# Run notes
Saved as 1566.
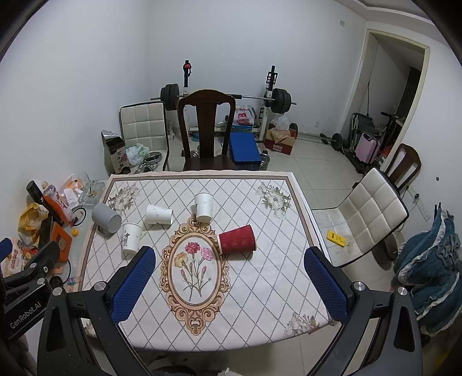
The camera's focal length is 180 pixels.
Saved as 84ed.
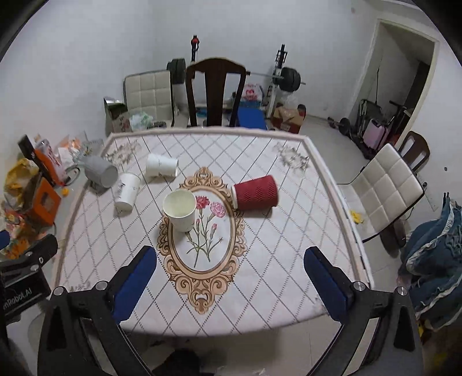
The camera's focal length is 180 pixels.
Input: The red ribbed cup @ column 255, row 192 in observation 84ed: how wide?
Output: about 0.103m
